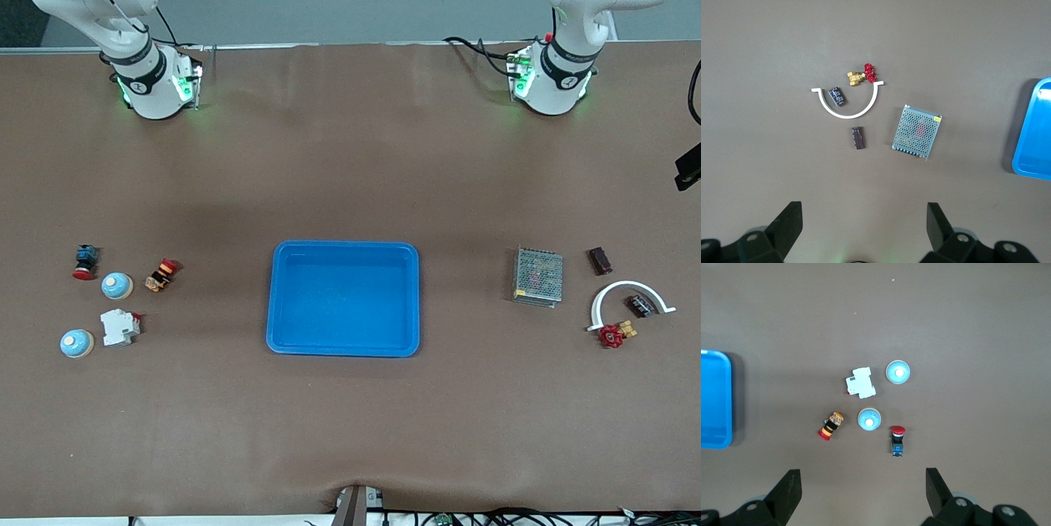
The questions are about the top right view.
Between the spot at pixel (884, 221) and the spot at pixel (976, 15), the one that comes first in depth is the spot at pixel (976, 15).
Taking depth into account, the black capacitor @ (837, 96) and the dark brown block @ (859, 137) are 0.13 m apart.
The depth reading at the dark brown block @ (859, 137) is 0.60 m.
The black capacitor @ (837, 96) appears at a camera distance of 0.57 m.
